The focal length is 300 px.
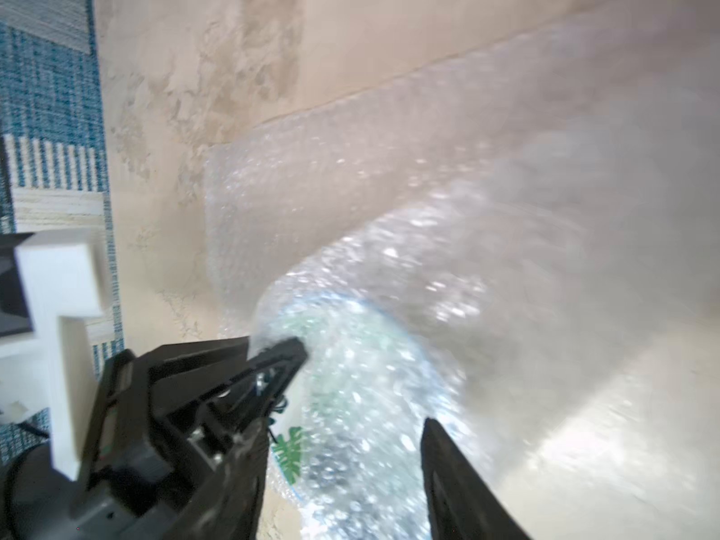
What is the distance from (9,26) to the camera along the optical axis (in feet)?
1.339

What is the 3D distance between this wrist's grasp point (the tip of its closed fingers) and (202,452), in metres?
0.099

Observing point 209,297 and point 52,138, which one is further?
point 52,138

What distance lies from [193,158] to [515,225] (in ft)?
1.030

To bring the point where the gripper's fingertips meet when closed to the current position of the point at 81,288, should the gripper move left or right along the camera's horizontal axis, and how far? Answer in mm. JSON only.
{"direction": "left", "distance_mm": 105}

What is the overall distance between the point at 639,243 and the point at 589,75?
2.71 inches

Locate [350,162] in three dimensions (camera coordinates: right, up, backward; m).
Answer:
(-0.007, 0.067, -0.203)

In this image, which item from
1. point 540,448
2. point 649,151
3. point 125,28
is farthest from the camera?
point 125,28

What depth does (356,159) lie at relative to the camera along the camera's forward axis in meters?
0.200

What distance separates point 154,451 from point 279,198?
0.177 meters

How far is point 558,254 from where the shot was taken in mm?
145

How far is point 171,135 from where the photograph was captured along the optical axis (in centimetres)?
33.5

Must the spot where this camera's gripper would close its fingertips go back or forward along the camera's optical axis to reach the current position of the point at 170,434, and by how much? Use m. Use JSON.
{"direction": "forward", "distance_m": 0.040}

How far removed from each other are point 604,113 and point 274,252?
220mm

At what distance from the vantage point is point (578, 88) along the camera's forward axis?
13.5 centimetres

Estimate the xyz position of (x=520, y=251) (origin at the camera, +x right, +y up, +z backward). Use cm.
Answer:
(7.8, 0.8, -15.3)

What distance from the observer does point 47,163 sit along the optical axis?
0.453 meters

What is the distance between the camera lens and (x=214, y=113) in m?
0.284

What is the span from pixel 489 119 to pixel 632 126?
0.055 m

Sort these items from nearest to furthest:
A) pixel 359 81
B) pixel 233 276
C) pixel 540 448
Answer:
pixel 540 448 < pixel 359 81 < pixel 233 276

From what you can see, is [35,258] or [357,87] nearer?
[35,258]

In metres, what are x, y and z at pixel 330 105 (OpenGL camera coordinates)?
(-0.021, 0.106, -0.207)

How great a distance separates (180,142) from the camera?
1.066 ft

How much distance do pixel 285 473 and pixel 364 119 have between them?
8.55 inches

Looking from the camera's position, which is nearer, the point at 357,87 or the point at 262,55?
the point at 357,87

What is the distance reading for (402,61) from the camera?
0.177m

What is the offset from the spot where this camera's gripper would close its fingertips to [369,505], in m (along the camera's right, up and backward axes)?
(0.009, -0.070, -0.071)
